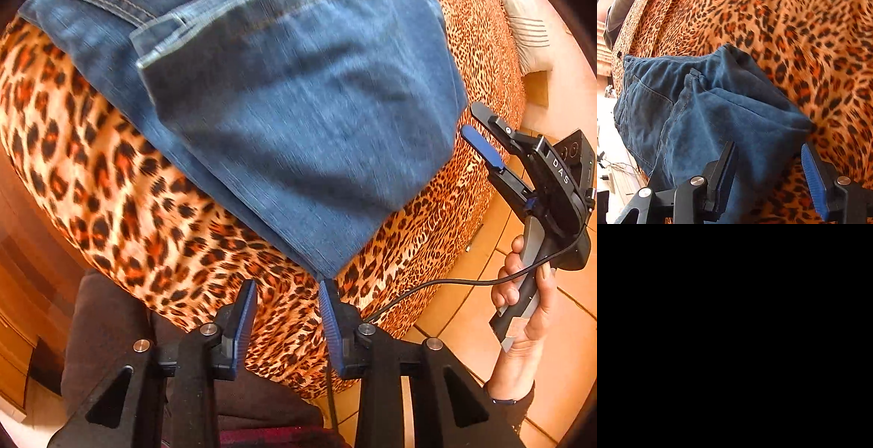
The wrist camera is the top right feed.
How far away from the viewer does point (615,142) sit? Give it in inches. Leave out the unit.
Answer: 62.9
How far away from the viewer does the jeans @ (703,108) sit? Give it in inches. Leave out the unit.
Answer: 7.7
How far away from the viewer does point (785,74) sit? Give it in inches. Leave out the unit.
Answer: 7.2
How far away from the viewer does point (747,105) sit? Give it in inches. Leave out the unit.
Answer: 6.8
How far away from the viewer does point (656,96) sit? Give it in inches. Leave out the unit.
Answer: 10.8
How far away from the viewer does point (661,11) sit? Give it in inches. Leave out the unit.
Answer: 15.5
